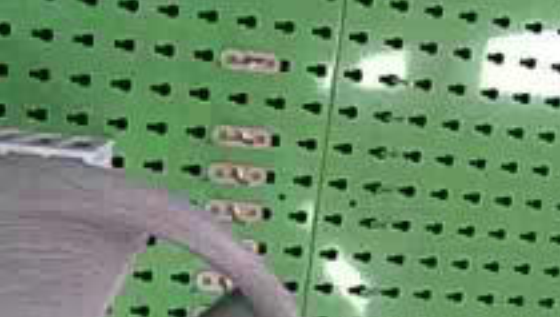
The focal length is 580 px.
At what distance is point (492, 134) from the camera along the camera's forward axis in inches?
31.46

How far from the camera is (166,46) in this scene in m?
0.745

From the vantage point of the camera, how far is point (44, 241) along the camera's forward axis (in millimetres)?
227

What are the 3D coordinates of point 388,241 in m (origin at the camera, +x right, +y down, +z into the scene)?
(0.151, 0.116, 0.799)

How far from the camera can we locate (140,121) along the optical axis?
73.2cm

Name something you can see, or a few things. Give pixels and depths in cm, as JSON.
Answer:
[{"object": "wheel", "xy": [54, 198], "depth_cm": 20.5}]

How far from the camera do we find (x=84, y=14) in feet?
2.318

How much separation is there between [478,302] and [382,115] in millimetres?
308

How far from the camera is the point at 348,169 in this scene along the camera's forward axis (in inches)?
30.61

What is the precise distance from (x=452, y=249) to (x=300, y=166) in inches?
9.94

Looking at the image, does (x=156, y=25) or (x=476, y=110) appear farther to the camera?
(x=476, y=110)

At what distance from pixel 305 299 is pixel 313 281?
0.028 metres

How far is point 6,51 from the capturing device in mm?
700

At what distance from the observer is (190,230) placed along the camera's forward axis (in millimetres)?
221

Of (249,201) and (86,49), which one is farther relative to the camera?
(249,201)

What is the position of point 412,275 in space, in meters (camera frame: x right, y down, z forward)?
(0.187, 0.167, 0.810)

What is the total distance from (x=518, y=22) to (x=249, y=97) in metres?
0.381
